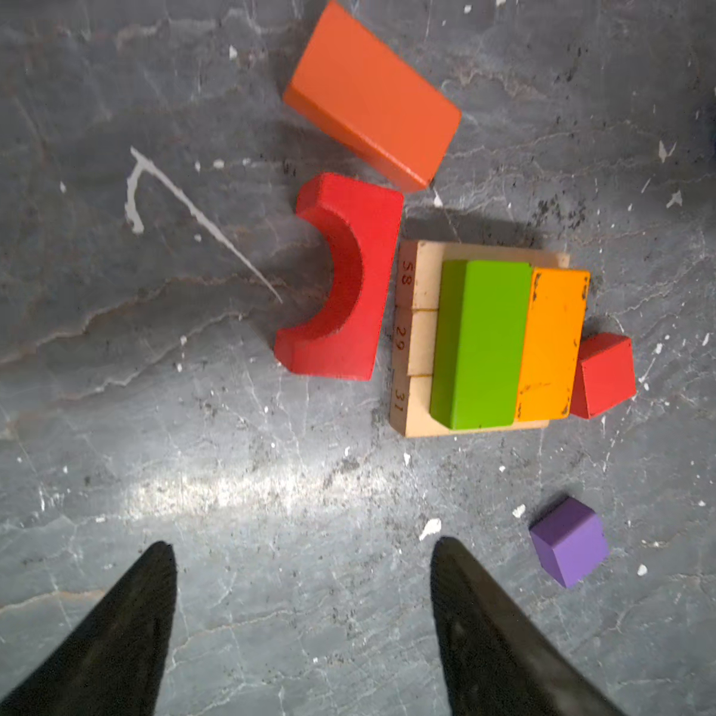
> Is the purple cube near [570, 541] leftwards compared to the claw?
No.
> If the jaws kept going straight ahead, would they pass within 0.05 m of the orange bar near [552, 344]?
No.
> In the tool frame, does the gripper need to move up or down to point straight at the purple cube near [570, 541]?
Down.
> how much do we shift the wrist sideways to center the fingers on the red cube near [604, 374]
Right 0.144 m.
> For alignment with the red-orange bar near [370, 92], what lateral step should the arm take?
Right 0.024 m.
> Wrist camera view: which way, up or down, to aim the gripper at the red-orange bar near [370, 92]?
Up.
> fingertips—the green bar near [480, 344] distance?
0.100 m.
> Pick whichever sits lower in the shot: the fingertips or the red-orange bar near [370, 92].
The fingertips.
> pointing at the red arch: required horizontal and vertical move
Right 0.018 m and up 0.042 m.
